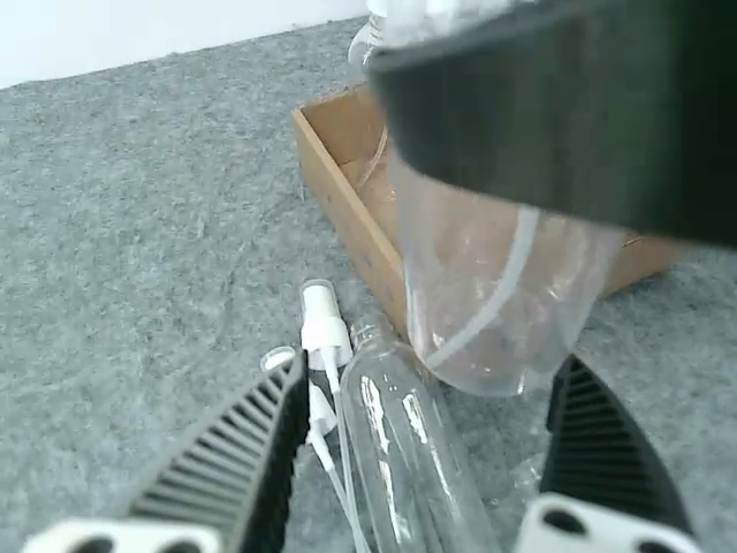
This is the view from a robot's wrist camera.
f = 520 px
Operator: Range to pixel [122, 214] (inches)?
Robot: The distance between the lens and pixel [122, 214] is 12 in.
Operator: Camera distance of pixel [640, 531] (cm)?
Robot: From the lens, pixel [640, 531] is about 7 cm away.
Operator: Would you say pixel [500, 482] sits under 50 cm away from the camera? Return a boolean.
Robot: true
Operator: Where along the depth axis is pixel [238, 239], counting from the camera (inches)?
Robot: The estimated depth of pixel [238, 239] from the camera is 11 in.
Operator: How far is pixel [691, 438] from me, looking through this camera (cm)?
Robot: Looking through the camera, pixel [691, 438] is about 22 cm away.
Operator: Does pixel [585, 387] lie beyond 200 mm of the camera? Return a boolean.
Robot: false
